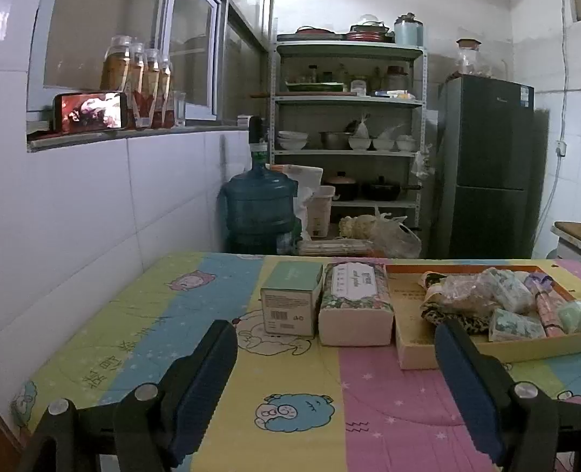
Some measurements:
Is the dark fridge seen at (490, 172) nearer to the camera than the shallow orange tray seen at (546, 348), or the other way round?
the shallow orange tray
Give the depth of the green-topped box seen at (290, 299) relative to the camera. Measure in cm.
approx. 39.1cm
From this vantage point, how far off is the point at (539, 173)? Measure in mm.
approx. 1797mm
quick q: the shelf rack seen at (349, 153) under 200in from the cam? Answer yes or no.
yes
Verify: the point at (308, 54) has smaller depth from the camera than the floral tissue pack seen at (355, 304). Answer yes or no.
no
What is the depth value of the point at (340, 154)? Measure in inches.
approx. 81.4in
